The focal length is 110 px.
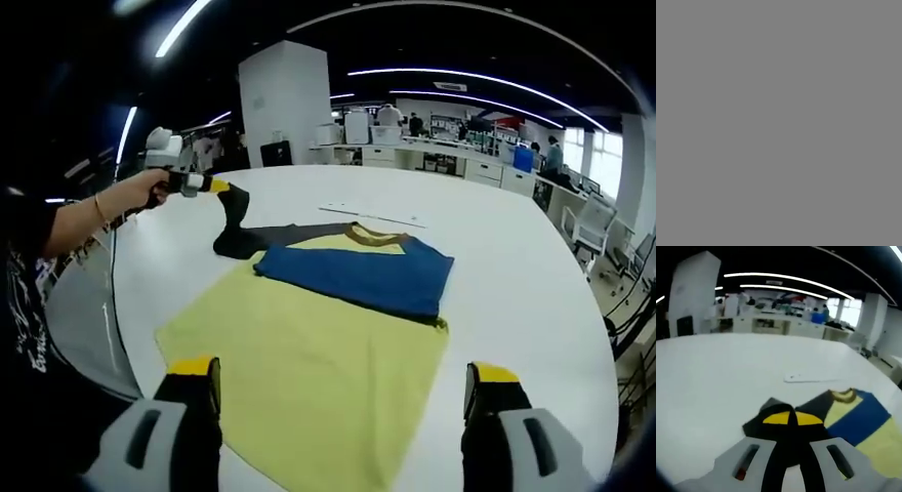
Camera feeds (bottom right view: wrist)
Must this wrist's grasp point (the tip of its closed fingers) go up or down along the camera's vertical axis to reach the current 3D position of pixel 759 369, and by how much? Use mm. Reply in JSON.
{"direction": "up", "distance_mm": 45}

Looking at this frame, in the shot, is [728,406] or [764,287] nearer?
[728,406]

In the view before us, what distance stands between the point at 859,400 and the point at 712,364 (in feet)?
2.03

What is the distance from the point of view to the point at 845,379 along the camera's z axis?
42.5cm

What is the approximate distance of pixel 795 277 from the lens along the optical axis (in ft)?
11.09

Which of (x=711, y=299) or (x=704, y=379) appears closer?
(x=704, y=379)

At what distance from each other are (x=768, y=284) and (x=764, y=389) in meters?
6.45

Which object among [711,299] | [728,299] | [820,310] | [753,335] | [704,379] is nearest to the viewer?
[704,379]

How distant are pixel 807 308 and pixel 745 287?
3.79 metres

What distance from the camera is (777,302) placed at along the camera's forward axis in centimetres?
527.0

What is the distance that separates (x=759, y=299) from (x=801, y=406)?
20.980 feet

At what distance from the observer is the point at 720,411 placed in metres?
0.24

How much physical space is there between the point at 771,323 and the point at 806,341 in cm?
391.9

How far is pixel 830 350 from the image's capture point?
71.9 centimetres

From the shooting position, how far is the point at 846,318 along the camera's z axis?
4238 mm

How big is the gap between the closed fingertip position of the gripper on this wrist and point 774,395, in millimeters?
201

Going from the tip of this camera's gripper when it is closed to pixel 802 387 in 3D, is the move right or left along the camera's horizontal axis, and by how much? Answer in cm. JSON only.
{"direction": "right", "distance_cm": 6.7}

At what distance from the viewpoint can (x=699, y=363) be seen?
41.6 centimetres

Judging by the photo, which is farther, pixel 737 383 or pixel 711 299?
pixel 711 299

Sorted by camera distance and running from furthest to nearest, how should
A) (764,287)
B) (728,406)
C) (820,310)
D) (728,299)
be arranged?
1. (764,287)
2. (820,310)
3. (728,299)
4. (728,406)

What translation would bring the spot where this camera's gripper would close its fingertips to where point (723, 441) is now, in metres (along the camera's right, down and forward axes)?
(-0.138, 0.111, 0.053)

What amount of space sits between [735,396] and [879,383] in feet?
2.24

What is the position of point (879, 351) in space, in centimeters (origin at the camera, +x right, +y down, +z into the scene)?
(385.3, -67.7, 284.7)

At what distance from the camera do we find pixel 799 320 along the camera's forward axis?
2173 millimetres

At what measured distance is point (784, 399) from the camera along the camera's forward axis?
31.0cm

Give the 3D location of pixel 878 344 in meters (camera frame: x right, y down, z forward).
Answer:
(3.785, -0.951, 2.784)

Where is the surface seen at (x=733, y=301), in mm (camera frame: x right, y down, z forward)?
(-916, -1276, 1681)
